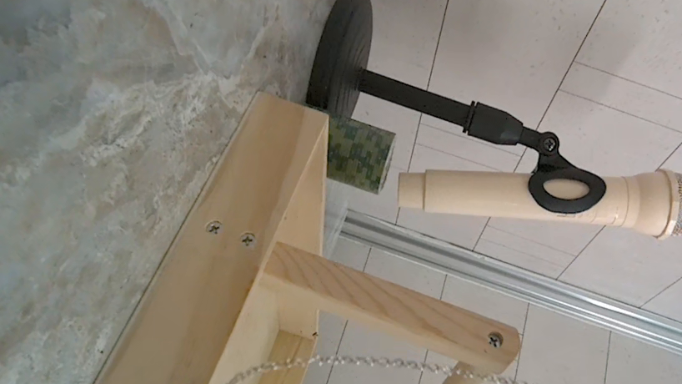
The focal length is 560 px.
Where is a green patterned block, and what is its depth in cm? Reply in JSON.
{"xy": [360, 143], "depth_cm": 34.0}
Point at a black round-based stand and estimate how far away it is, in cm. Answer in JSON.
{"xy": [349, 25], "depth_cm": 36.5}
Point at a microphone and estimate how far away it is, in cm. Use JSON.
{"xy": [660, 205], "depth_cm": 40.1}
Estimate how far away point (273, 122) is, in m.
0.266
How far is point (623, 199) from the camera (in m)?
0.406
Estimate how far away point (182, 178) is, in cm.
21.8
